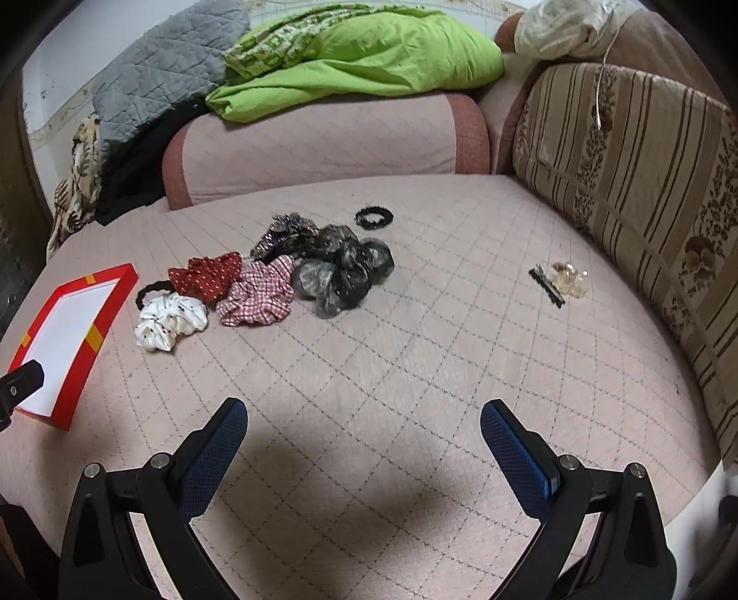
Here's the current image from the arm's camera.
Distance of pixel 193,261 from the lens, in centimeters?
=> about 29.7 centimeters
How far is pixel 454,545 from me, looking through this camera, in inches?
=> about 4.9 inches
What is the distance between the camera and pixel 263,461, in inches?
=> about 6.7 inches
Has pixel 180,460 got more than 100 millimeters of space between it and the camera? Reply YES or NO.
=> NO
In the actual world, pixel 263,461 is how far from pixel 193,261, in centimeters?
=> about 25.2 centimeters
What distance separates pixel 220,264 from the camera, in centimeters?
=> about 28.9 centimeters
